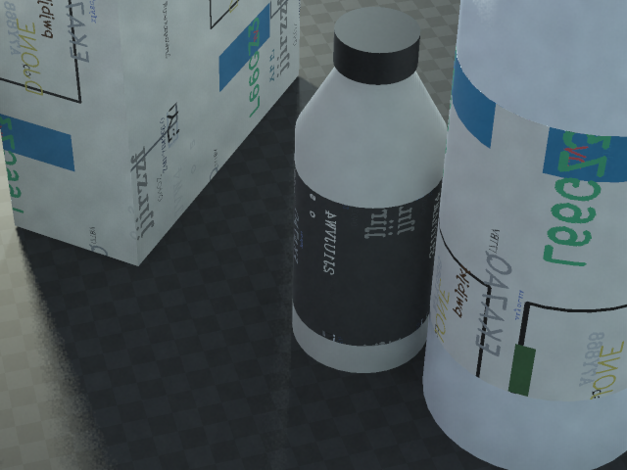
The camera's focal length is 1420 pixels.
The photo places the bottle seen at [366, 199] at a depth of 504 mm.
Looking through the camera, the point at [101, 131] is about 566 mm away.
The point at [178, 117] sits 600 mm from the camera.
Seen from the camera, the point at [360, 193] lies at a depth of 502 mm.
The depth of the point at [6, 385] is 552 mm.
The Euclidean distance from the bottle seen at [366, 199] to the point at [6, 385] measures 163 mm.
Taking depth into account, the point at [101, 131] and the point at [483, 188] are 179 mm apart.
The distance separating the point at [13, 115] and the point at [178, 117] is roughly 69 mm.
